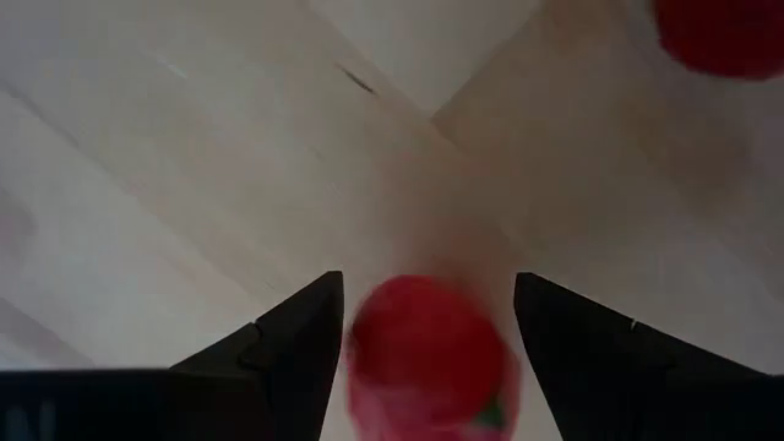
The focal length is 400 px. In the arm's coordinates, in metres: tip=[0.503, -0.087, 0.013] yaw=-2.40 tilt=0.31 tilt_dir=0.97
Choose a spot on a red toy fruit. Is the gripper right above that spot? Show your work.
Red toy fruit: pixel (723, 34)
Spot straight below the gripper: (431, 293)
Offset right in the image ≈ 0.055 m
Offset up in the image ≈ 0.064 m
Image right, in the arm's axes = (cos(yaw), sin(yaw)) = (cos(-2.40), sin(-2.40)) = (-0.737, -0.675)
Image up, in the arm's axes = (-sin(yaw), cos(yaw)) = (0.675, -0.737)
Move = offset right · image right + offset up · image up = 0.055 · (-0.737, -0.675) + 0.064 · (0.675, -0.737) = (0.003, -0.084) m
Goal = tip + move = (0.503, -0.087) + (0.003, -0.084) = (0.506, -0.171) m
Length of the move = √(0.003² + (-0.084)²) = 0.084 m
Lined up (within 0.02 m)? 0.084 ≥ 0.02, so no
